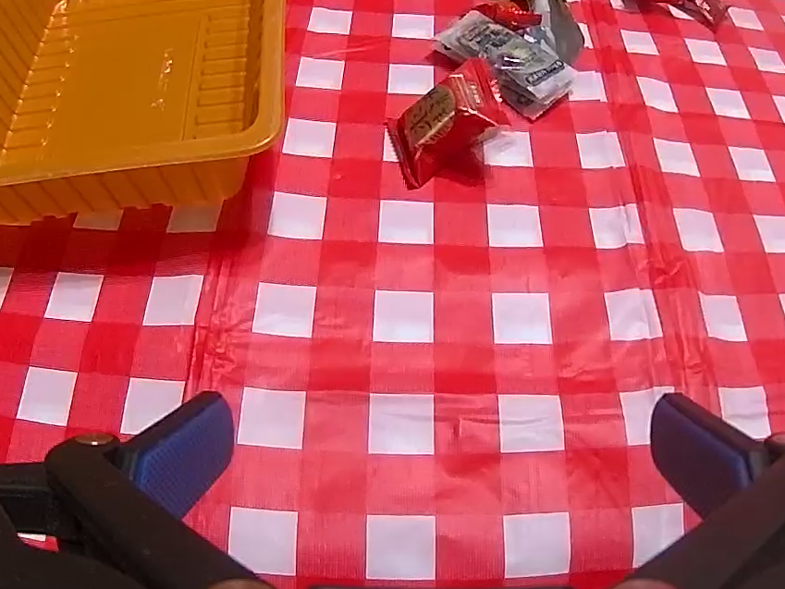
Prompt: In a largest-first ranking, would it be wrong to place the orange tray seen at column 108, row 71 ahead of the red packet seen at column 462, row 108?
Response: no

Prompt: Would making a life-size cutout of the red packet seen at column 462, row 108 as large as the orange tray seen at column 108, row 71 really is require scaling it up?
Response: yes

